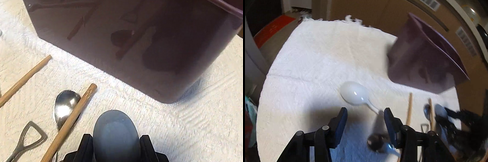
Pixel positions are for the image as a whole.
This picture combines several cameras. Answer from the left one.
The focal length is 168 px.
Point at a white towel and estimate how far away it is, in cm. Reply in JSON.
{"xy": [237, 128], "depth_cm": 13.6}
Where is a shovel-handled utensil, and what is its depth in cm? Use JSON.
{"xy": [19, 150], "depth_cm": 12.1}
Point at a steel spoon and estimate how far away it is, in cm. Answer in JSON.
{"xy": [66, 104], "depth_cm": 13.7}
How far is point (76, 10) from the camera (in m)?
0.105
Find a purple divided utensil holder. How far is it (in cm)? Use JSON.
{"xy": [136, 19], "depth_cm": 8.6}
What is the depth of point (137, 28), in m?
0.091
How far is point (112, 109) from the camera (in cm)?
14.1
